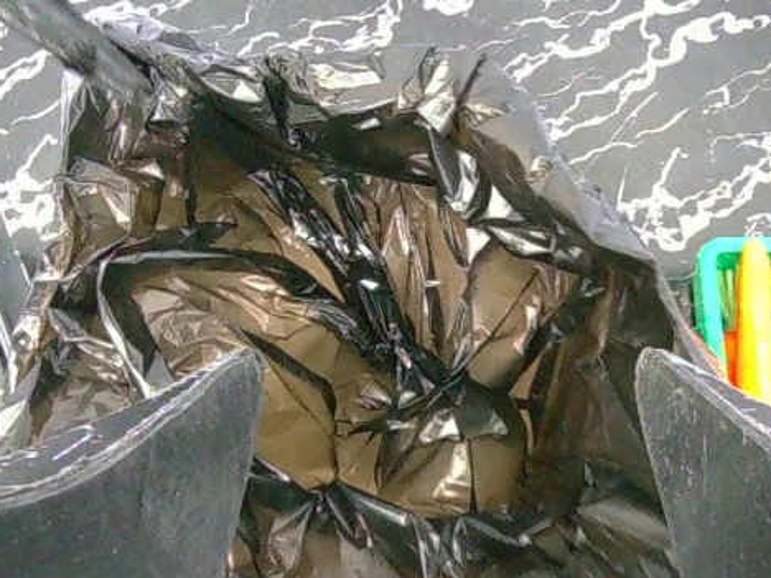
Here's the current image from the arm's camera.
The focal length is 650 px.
**Question:** What direction, left or right, puts the gripper in line with the orange vegetable @ (761, 346)? Format: JSON
**Answer:** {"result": "right"}

**Question:** How far is the trash bag @ (371, 219) from where the fingertips are in centimeters? Format: JSON
**Answer:** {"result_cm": 18.5}

**Question:** From where this photo was taken, how far away is the orange vegetable @ (761, 346) in centimeters? Format: JSON
**Answer:** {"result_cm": 44.5}

